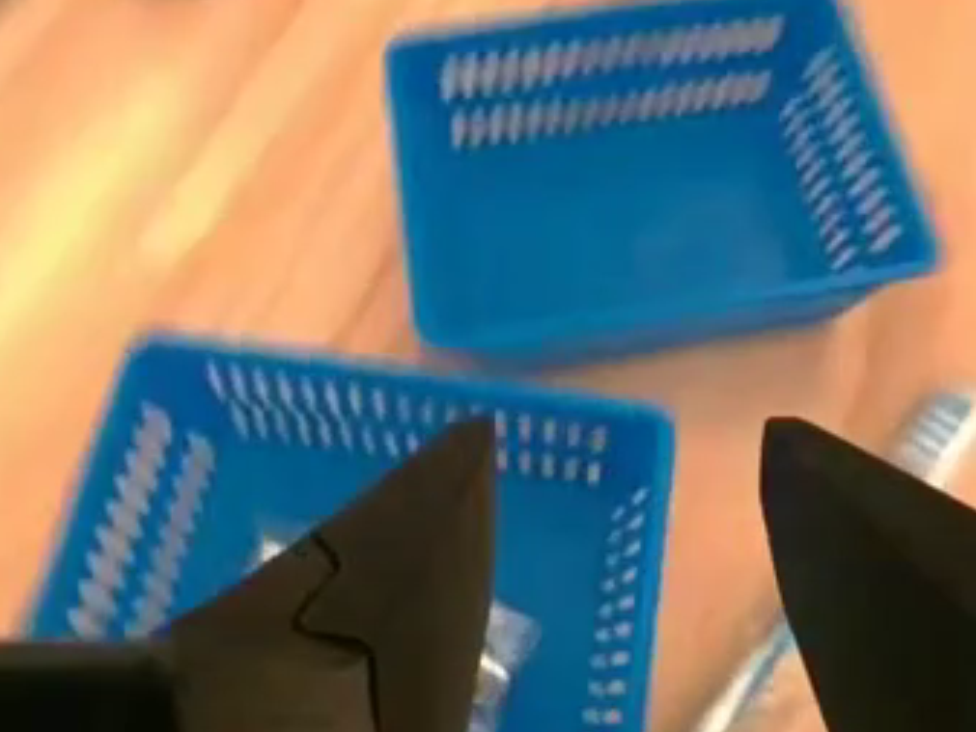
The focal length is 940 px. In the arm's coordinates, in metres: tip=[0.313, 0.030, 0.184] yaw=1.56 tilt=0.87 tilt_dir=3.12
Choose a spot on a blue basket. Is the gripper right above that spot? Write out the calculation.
Blue basket: pixel (256, 435)
Where the gripper would land: (586, 685)
Error right in the image ≈ -0.104 m
Error up in the image ≈ 0.076 m
Image right, in the arm's axes = (cos(yaw), sin(yaw)) = (cos(1.56), sin(1.56)) = (0.011, 1.000)
Image up, in the arm's axes = (-sin(yaw), cos(yaw)) = (-1.000, 0.011)
Move = error right × image right + error up × image up = -0.104 × (0.011, 1.000) + 0.076 × (-1.000, 0.011) = (-0.077, -0.103) m
Target = tip + move = (0.313, 0.030) + (-0.077, -0.103) = (0.236, -0.073) m
Distance to move = √((-0.077)² + (-0.103)²) = 0.129 m
Lined up (within 0.02 m)? 0.129 ≥ 0.02, so no
